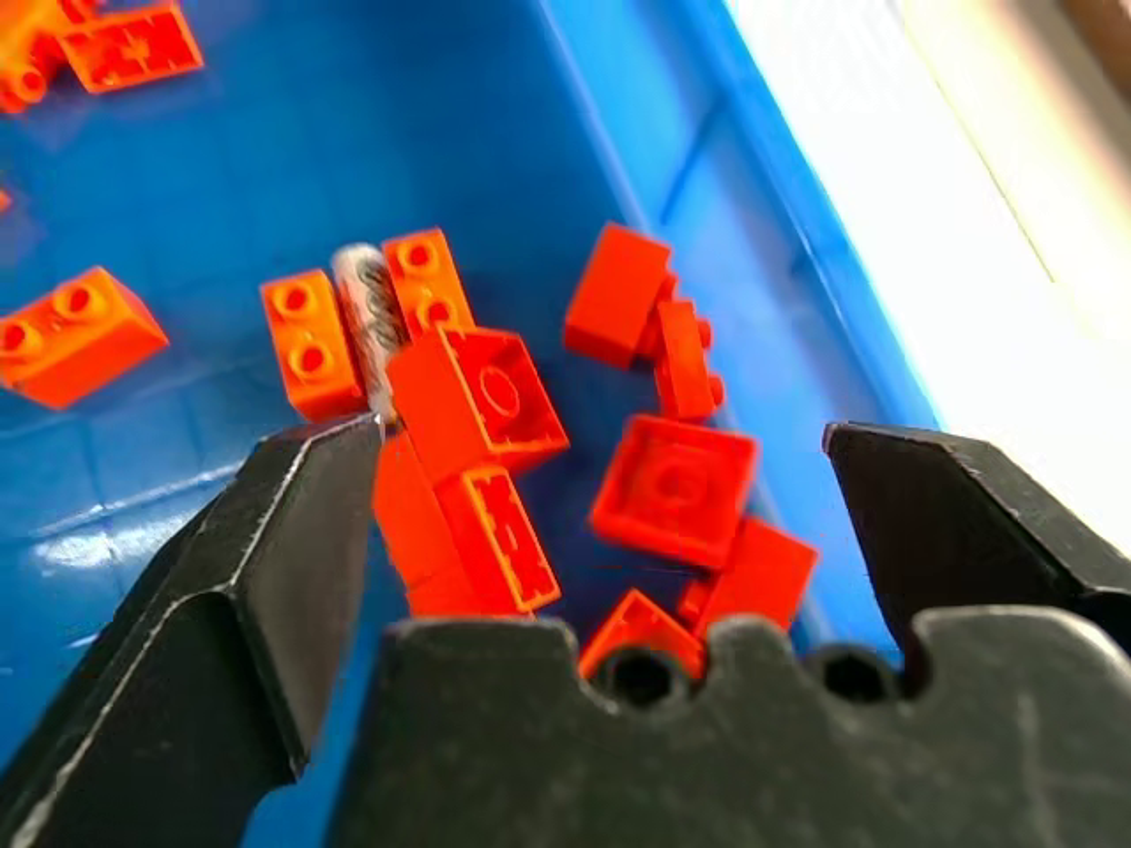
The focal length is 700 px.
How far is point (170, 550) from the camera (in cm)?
6.6
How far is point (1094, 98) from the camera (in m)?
0.22
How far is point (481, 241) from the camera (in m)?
0.18
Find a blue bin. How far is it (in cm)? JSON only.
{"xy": [516, 124], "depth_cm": 19.7}
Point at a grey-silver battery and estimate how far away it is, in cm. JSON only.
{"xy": [359, 265], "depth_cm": 16.6}
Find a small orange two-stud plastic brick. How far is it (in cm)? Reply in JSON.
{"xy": [83, 334], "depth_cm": 15.2}
